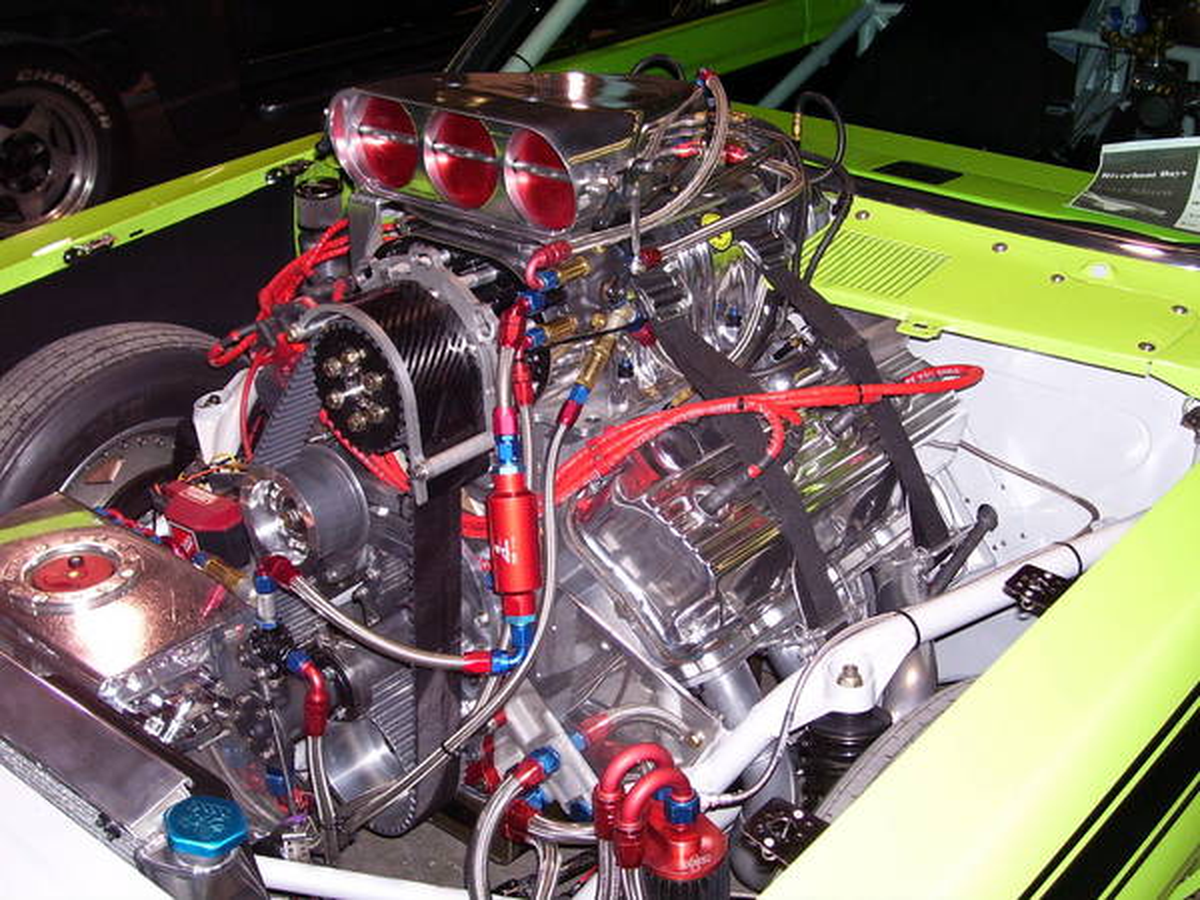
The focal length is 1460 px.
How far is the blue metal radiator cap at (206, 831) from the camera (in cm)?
110.0
